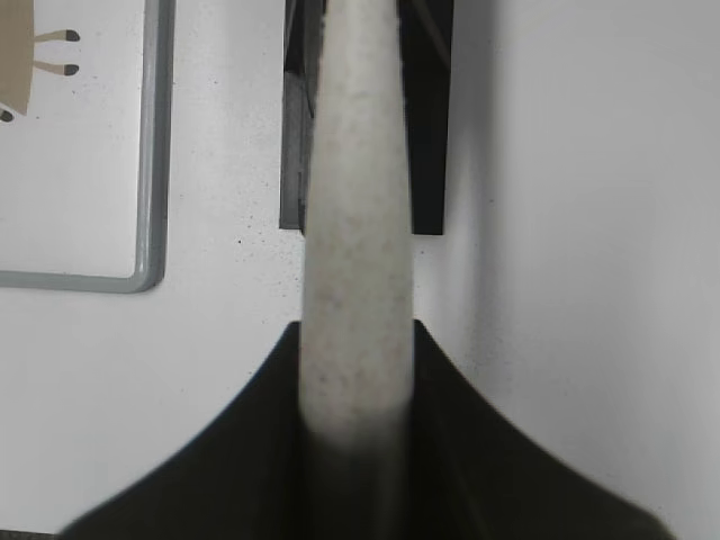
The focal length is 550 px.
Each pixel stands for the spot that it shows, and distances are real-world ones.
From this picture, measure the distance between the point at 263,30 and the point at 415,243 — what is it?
124 millimetres

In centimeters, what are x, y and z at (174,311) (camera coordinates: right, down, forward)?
(-9.2, 3.0, 27.3)

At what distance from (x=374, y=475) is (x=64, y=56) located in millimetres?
259

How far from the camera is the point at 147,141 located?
0.865 ft

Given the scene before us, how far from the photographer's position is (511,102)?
0.851ft

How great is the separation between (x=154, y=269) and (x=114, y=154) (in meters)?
0.058

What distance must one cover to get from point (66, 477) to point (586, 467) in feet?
0.844

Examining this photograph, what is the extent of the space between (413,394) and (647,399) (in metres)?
0.217

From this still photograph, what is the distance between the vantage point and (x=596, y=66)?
25.6cm

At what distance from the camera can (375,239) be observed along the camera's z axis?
0.086 meters

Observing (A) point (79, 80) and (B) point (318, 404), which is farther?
(A) point (79, 80)

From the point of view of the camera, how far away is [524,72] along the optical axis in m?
0.258

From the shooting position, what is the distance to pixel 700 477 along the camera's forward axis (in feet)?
0.869

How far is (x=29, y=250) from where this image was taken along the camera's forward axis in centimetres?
27.0

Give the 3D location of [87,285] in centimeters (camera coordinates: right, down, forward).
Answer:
(-13.3, 1.7, 26.8)

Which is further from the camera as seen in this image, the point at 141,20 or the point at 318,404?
the point at 141,20

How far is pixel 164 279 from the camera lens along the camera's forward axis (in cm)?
27.3

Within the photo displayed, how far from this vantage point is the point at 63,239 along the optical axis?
0.268 meters

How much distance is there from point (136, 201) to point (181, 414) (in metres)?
0.107

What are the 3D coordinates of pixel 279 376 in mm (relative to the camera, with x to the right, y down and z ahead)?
(-14, 22, 97)

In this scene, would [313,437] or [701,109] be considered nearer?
[313,437]
